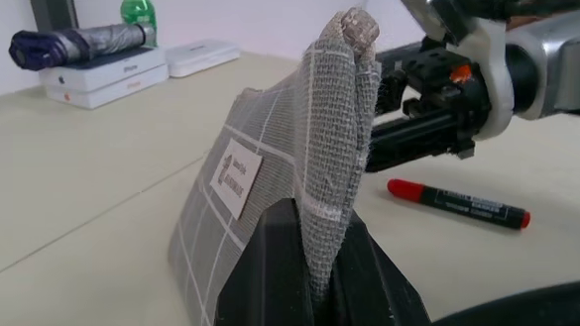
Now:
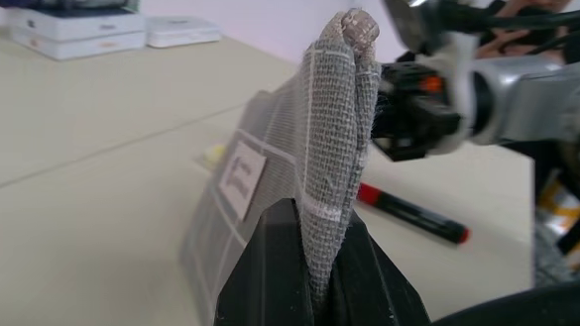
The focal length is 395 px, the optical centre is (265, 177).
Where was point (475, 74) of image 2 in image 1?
[504, 53]
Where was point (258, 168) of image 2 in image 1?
moved
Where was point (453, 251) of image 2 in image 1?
[513, 237]
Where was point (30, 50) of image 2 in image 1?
[64, 104]
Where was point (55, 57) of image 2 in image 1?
[87, 107]
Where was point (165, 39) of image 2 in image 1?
[186, 67]
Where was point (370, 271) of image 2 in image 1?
on the gripper
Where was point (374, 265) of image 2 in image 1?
on the gripper
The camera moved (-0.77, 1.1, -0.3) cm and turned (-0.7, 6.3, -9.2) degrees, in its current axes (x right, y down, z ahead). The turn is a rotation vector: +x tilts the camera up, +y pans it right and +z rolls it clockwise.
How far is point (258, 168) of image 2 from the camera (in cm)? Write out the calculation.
Match in image 1: it moved, so can't triangulate
Estimated depth ≈ 15.5 cm
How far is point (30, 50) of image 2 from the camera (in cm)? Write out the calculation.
Match in image 1: (64, 104)
Lens distortion: small
Corrected for the turn = (64, 104) rotated by (0.7, -6.3, 9.2) degrees = (21, 57)
Disparity in x = 21 − 30 = -9 px, too small to triangulate
Estimated depth ≈ 53.2 cm
